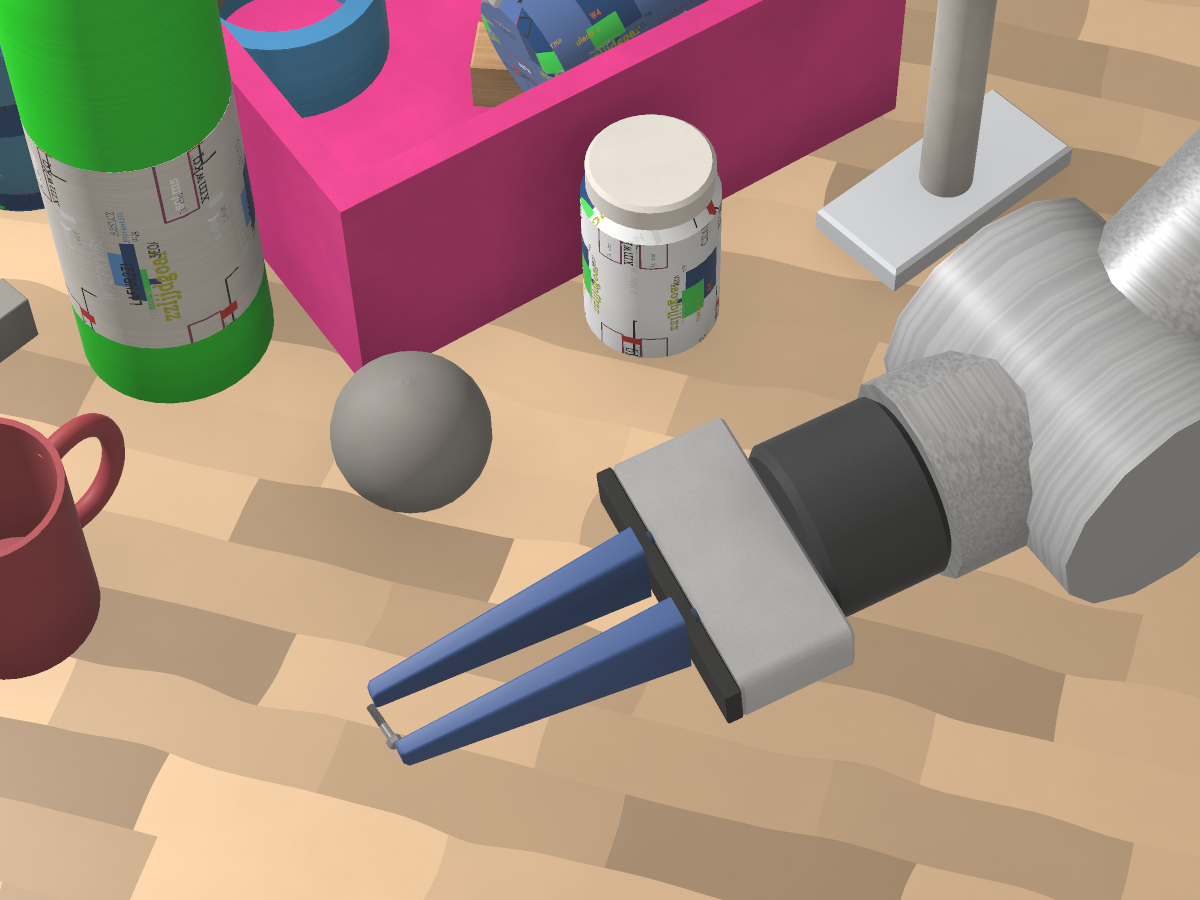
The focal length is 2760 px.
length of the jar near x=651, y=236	112 mm
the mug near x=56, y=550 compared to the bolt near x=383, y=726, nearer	the bolt
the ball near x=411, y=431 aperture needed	68 mm
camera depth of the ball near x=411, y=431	1153 mm
